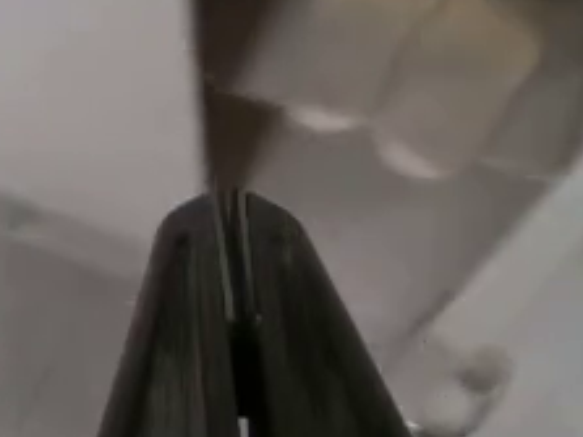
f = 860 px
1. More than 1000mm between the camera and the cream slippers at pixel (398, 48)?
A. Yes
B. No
B
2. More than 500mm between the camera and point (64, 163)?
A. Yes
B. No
A
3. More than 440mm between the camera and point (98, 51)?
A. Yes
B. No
A
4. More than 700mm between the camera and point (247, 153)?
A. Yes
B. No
A
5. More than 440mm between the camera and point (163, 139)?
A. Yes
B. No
A
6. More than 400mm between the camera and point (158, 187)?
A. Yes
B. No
A
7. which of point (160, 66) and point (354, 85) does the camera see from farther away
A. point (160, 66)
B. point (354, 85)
B
